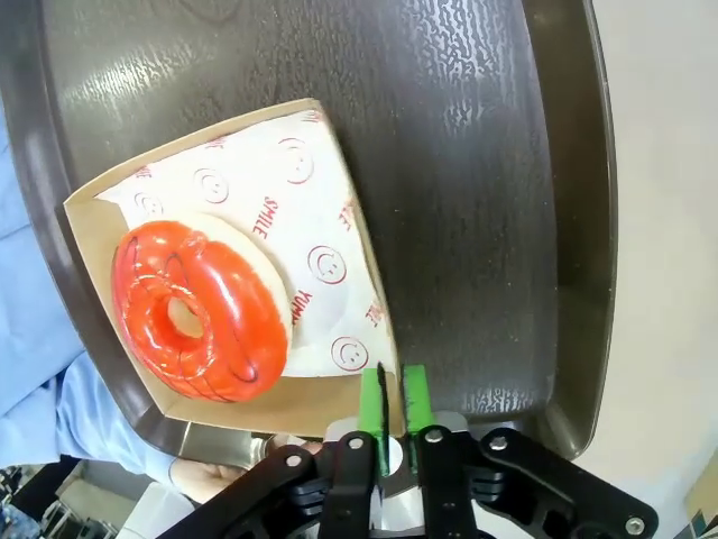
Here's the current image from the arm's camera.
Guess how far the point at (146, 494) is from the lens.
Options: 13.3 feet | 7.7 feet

7.7 feet

